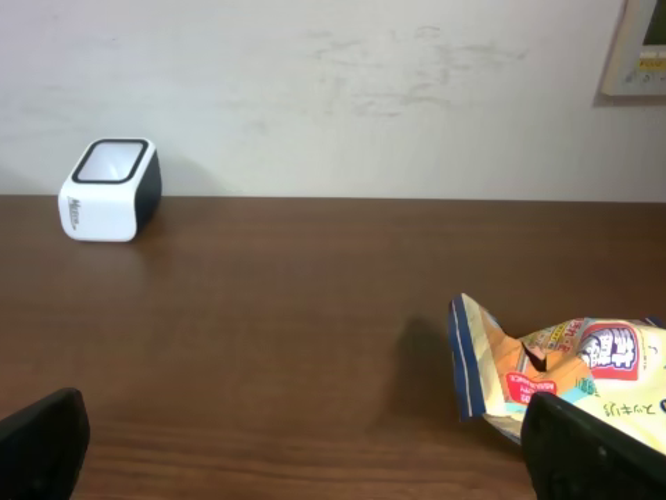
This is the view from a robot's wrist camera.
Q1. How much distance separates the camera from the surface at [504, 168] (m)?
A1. 0.63 meters

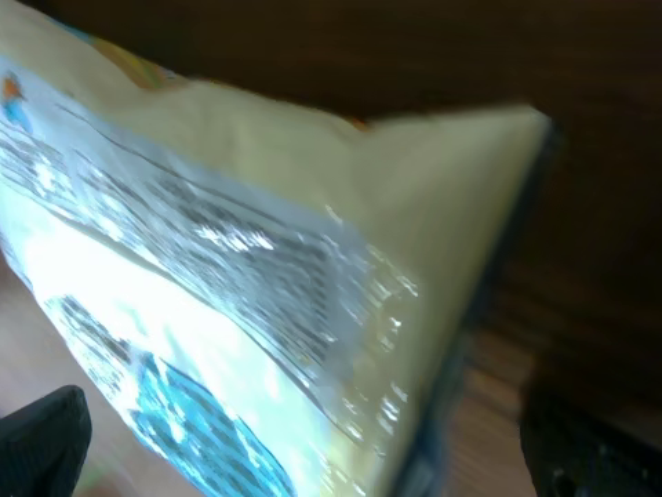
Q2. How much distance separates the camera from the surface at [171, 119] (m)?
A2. 0.09 meters

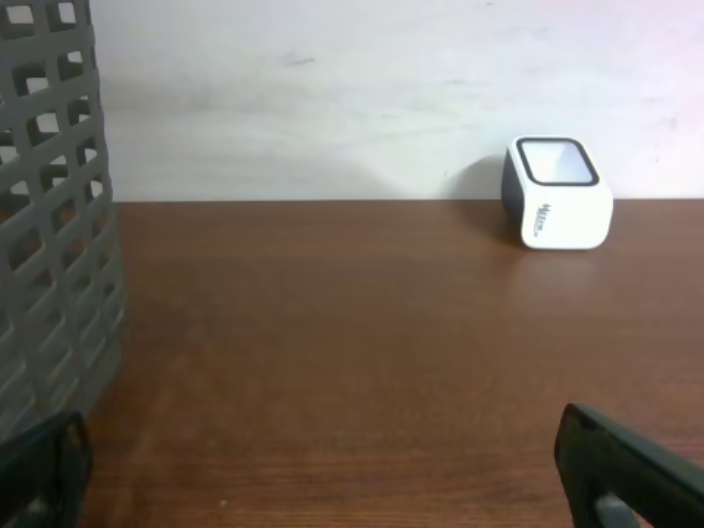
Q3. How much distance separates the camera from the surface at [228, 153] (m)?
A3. 0.60 meters

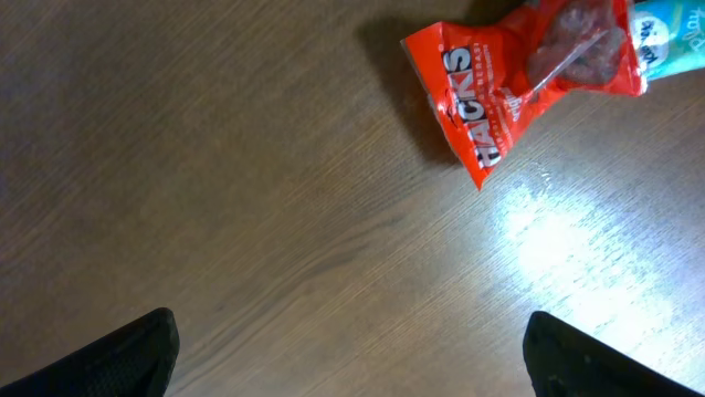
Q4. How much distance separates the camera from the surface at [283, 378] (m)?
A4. 0.32 meters

